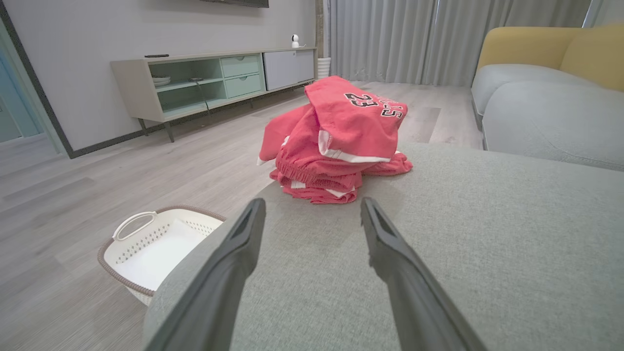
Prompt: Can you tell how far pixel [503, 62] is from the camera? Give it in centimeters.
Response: 216.3 centimeters

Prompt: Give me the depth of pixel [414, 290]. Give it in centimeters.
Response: 6.3 centimeters

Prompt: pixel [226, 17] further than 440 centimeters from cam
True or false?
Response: False

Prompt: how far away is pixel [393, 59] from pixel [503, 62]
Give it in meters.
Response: 1.518 meters

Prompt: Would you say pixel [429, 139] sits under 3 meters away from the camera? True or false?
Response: True

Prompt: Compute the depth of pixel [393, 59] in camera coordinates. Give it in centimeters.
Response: 337.6 centimeters

